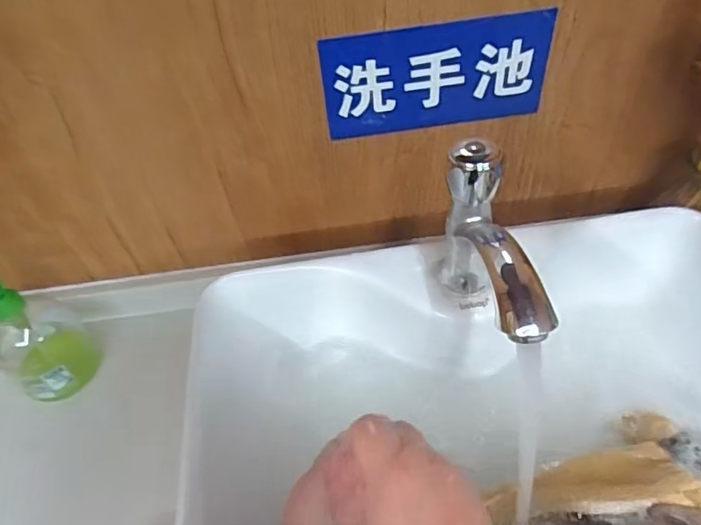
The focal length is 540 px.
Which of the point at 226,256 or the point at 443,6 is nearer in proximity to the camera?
the point at 443,6

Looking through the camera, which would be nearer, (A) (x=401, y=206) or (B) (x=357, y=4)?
(B) (x=357, y=4)

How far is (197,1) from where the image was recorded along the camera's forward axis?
41.2 cm

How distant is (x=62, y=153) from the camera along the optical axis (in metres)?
0.494

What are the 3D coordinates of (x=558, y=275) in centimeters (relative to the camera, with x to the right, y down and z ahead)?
(19.5, 1.2, 51.2)

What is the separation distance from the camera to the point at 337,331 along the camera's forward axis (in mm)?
524

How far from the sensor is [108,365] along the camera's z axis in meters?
0.610

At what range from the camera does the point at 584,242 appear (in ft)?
1.685

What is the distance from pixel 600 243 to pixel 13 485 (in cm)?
61.5

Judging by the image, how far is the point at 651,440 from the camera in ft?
1.472

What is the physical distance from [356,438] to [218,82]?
12.31 inches

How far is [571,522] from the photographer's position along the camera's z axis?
0.406 meters

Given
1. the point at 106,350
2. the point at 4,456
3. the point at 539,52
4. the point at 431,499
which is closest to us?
the point at 431,499

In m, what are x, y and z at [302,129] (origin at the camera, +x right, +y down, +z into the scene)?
(-0.045, -0.124, 0.503)

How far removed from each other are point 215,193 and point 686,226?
1.450 ft

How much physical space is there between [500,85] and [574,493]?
34.9 cm

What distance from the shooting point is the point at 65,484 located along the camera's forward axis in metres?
0.558

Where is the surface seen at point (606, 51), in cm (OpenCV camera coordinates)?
(22.7, -18.7, 48.3)

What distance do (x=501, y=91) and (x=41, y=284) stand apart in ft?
1.742

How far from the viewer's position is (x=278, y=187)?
1.811 feet

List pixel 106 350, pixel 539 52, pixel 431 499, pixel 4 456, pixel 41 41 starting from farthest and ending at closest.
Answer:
pixel 106 350 > pixel 4 456 > pixel 539 52 > pixel 41 41 > pixel 431 499

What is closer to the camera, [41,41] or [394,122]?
[41,41]

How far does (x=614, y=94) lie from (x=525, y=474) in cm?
36.3
